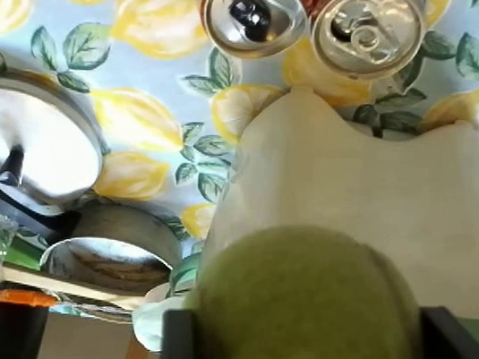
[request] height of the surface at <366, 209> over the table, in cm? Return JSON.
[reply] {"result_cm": 12.9}
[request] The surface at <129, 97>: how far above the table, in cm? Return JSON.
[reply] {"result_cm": 0.0}
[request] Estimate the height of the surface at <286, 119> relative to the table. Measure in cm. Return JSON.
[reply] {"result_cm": 4.3}
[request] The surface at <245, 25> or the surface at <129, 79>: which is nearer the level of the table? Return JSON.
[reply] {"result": "surface at <129, 79>"}
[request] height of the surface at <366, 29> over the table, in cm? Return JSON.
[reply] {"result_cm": 15.1}
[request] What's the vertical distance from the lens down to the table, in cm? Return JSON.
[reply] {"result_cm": 44.7}
